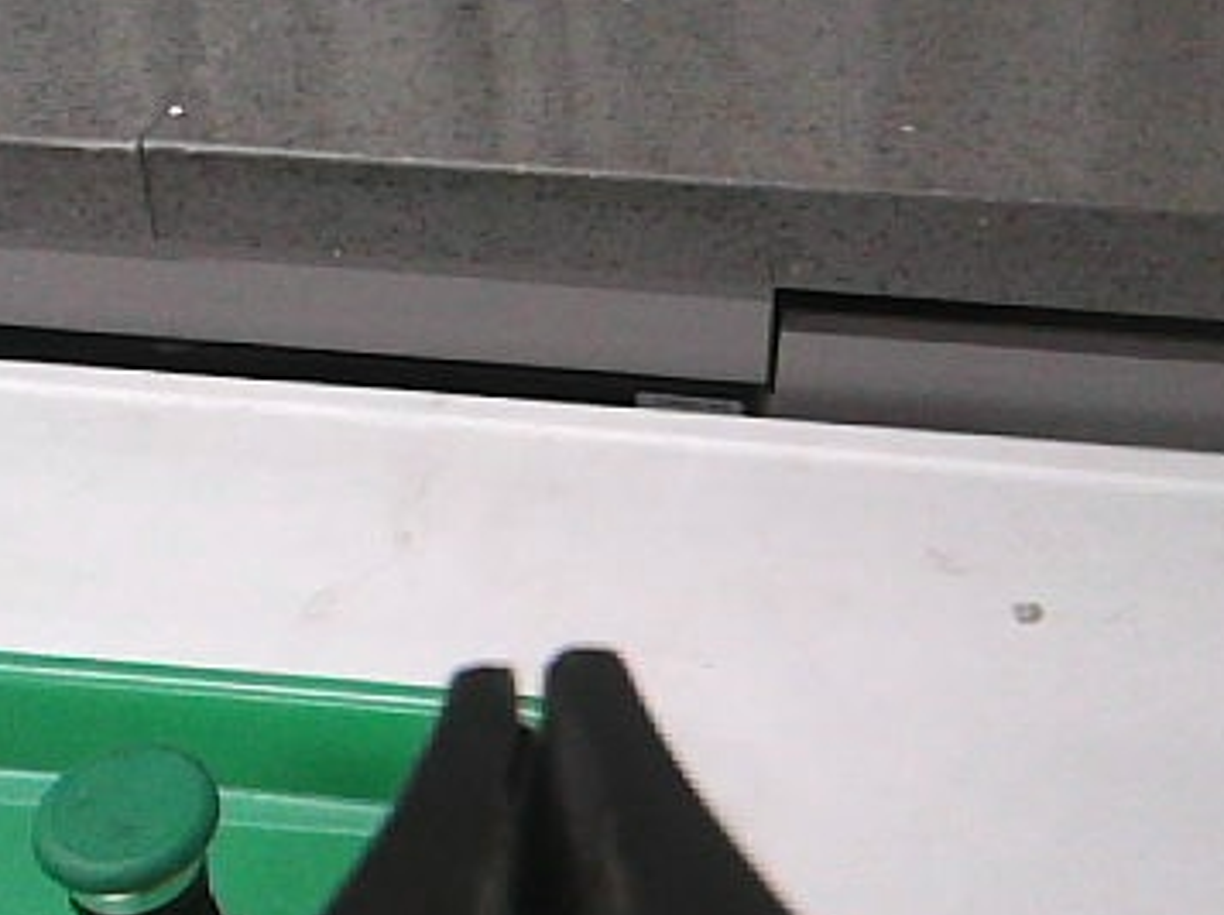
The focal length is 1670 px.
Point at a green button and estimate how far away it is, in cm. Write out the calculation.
Pixel: (128, 820)
Opposite edges: (36, 822), (217, 822)
Span in pixels = 217 - 36 = 181 px
True span ≈ 3.8 cm
Depth = focal length * true span / span in pixels = 1670 * 3.8 / 181 = 35.1 cm
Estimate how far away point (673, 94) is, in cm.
62.6
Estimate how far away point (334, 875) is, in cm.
44.4
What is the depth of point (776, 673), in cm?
50.4
